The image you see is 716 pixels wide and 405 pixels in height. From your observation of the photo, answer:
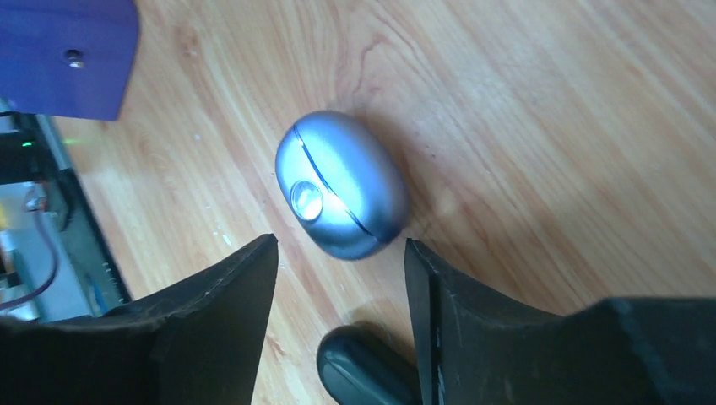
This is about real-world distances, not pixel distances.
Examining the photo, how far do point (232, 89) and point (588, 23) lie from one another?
170 mm

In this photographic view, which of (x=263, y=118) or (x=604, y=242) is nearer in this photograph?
(x=604, y=242)

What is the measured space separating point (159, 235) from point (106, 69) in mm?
134

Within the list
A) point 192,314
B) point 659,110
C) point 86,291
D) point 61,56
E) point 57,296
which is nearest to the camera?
point 192,314

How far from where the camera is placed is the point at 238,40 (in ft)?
0.633

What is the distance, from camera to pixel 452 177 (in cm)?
13.5

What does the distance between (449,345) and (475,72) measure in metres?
0.090

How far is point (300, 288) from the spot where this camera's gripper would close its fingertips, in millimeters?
67

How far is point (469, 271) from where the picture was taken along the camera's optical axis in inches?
5.44

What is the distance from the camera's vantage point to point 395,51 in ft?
0.455

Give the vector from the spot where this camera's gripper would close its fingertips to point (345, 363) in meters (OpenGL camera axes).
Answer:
(0.002, -0.054, -0.010)

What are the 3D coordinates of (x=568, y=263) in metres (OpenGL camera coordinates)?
(0.069, -0.020, -0.116)

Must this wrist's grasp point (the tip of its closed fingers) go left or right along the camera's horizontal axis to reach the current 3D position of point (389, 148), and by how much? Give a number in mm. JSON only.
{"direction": "right", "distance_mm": 20}

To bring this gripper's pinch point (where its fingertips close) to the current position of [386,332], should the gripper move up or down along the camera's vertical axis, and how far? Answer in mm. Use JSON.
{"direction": "down", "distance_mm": 44}

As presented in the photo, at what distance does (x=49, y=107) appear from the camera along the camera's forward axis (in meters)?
0.269

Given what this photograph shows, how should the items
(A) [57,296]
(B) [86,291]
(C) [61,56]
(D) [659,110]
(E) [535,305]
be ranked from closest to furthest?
(D) [659,110]
(E) [535,305]
(C) [61,56]
(B) [86,291]
(A) [57,296]

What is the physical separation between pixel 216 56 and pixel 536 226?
0.189 metres

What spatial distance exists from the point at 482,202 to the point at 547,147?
0.093ft

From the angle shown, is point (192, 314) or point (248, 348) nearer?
point (192, 314)

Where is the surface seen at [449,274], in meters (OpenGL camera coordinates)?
(0.026, -0.020, -0.098)

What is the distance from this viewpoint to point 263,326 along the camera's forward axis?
12.3cm

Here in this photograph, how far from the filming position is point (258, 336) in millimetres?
118

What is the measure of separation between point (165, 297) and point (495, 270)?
0.350ft

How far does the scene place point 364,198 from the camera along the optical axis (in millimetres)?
129

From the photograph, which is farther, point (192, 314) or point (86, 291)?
point (86, 291)

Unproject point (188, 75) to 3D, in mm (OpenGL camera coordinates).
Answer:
(-105, 79, -229)

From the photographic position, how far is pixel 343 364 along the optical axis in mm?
160
